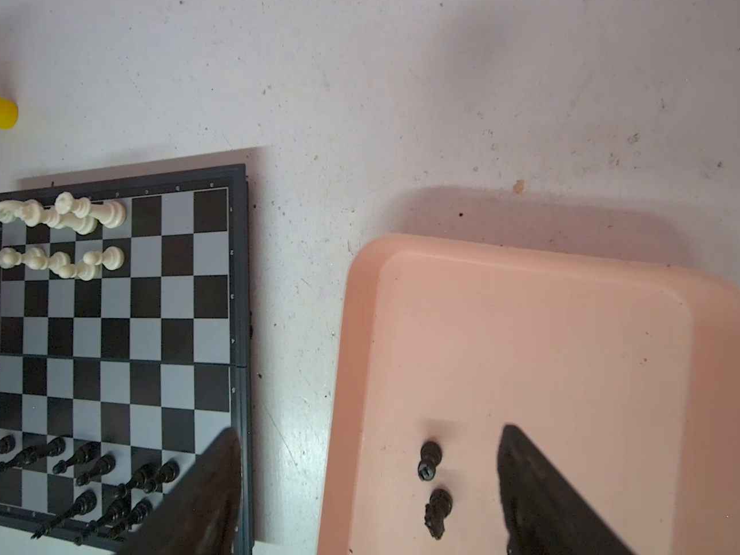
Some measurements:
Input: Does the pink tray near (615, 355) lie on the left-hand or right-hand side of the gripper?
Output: Right.
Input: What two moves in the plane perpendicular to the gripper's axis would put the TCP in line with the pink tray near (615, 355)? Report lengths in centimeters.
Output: Right 13.5 centimeters, down 6.2 centimeters.
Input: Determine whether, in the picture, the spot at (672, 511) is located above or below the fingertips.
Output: Below.
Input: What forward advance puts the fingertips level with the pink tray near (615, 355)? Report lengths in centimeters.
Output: 9.2 centimeters.
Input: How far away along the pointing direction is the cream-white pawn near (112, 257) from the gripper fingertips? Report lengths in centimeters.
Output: 17.8 centimeters.
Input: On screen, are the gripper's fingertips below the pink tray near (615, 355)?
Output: Yes.
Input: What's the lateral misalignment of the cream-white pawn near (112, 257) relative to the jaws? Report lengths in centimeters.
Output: Left 18.0 centimeters.
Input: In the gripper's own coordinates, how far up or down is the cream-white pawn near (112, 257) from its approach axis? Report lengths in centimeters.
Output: Down 5.3 centimeters.
